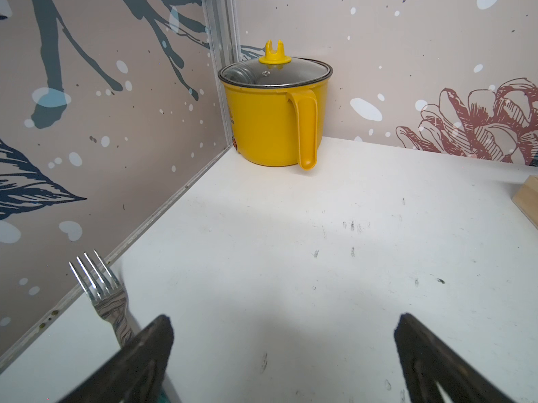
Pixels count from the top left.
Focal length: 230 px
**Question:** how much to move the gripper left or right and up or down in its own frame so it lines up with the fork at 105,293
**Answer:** 16.4cm to the left; 8.5cm down

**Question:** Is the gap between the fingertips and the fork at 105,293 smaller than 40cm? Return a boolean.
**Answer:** true

